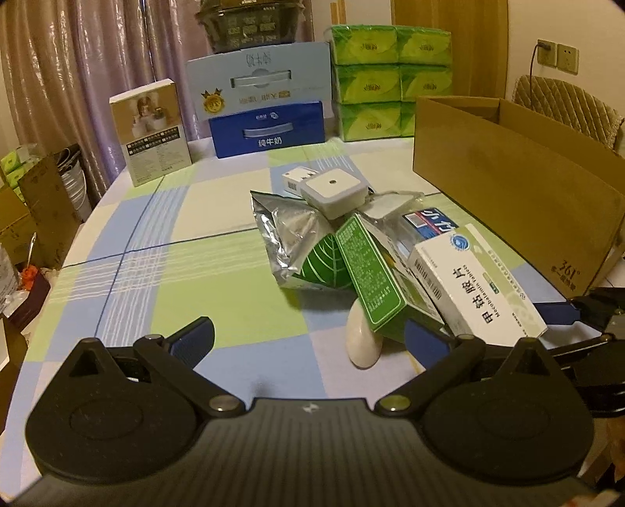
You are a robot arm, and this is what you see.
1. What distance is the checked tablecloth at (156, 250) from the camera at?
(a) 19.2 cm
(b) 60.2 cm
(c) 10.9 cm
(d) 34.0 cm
(d)
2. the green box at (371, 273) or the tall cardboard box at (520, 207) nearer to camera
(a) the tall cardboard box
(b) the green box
(b)
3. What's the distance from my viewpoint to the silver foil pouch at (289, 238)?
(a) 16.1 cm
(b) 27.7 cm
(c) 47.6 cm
(b)
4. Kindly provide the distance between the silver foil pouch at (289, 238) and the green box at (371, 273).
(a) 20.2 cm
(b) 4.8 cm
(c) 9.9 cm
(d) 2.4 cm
(c)
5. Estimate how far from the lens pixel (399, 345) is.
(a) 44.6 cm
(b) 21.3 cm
(b)
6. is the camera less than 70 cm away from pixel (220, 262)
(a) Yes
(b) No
(a)
